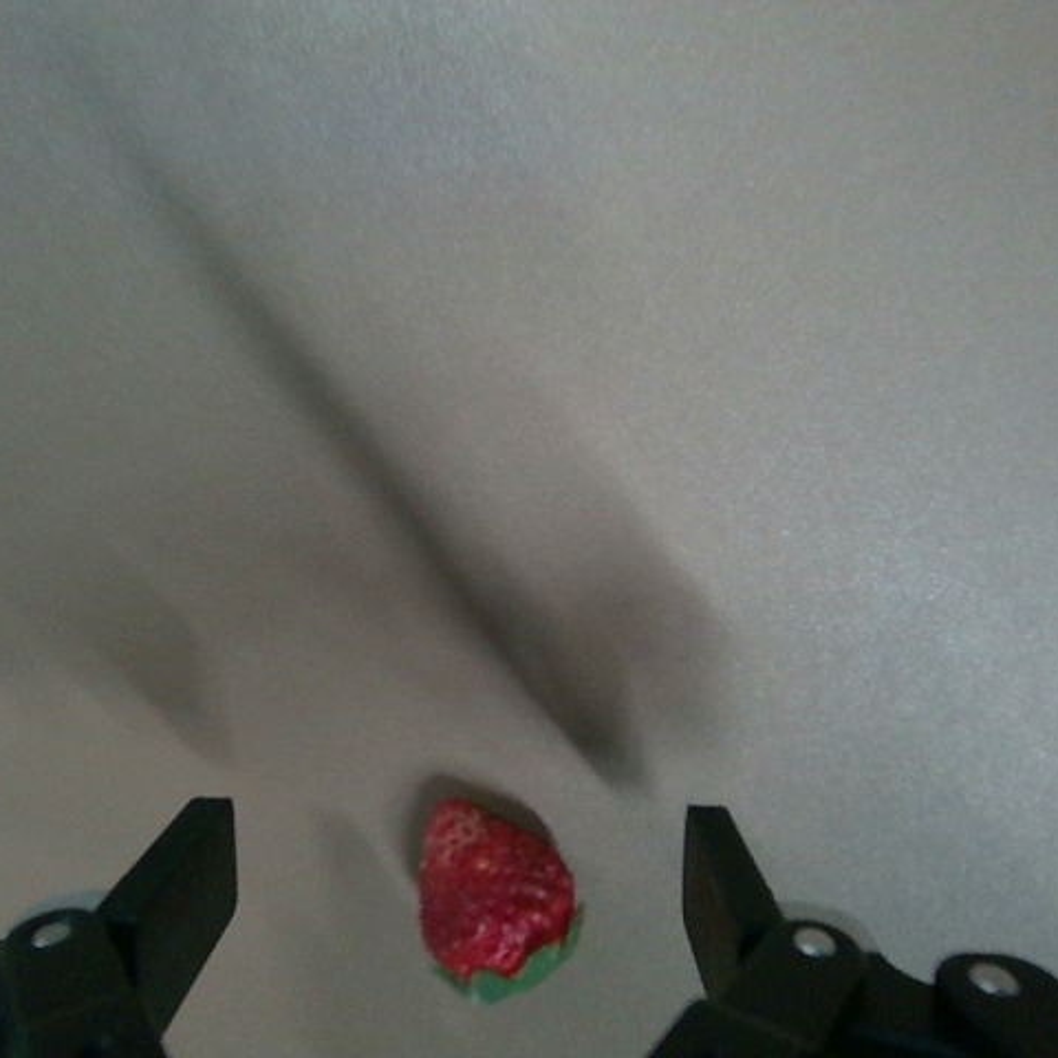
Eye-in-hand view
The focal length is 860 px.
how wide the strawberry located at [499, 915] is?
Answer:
3.3 cm
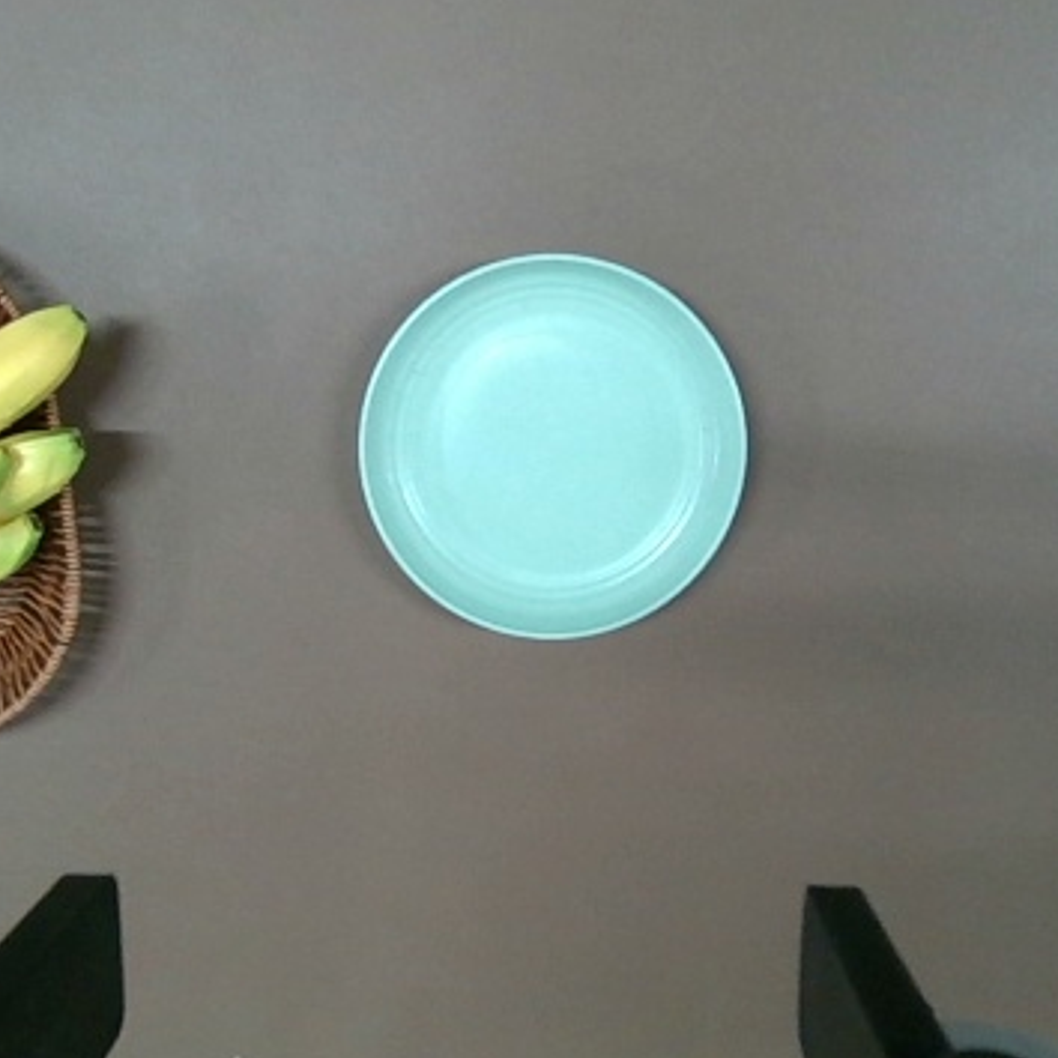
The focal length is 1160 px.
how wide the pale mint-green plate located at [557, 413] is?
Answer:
19.8 cm
